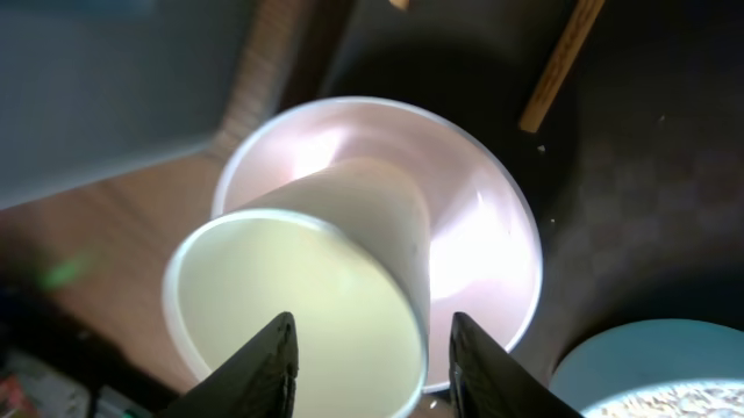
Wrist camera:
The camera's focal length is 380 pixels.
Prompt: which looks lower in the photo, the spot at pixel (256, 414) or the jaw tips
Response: The spot at pixel (256, 414).

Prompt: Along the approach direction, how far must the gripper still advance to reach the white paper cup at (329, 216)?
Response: 1.2 cm.

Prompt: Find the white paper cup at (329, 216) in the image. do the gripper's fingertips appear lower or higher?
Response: Lower.

